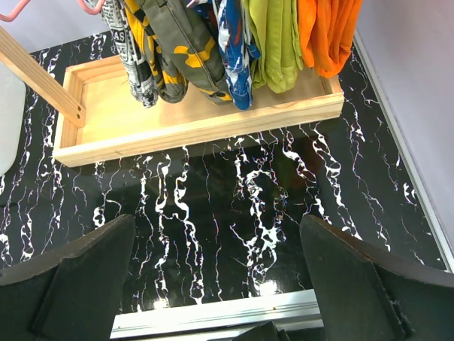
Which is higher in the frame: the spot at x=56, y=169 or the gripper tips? The spot at x=56, y=169
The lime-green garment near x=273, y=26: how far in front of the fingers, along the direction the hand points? 27.7 cm
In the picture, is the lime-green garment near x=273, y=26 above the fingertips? Yes
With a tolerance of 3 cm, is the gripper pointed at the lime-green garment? No
